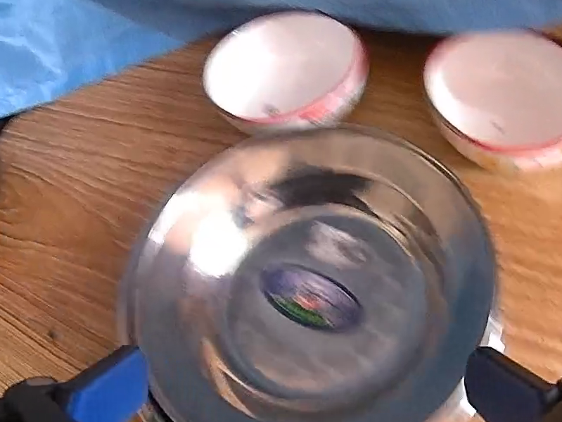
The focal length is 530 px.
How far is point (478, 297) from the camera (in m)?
0.190
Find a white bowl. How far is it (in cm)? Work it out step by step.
Location: (285, 72)
Endpoints: (203, 82), (367, 61)
Size in pixels = sqrt((367 - 203)^2 + (82 - 61)^2) = 165 px
Real size ≈ 8.9 cm
Distance from the camera = focal length * real size / size in pixels = 530 * 8.9 / 165 = 28.6 cm
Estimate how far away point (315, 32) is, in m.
0.281
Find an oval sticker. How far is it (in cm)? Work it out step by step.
Location: (301, 294)
Endpoints: (298, 323), (321, 274)
Size in pixels = sqrt((321 - 298)^2 + (323 - 274)^2) = 54 px
Real size ≈ 2.4 cm
Distance from the camera = focal length * real size / size in pixels = 530 * 2.4 / 54 = 23.6 cm
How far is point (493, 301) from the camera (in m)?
0.186
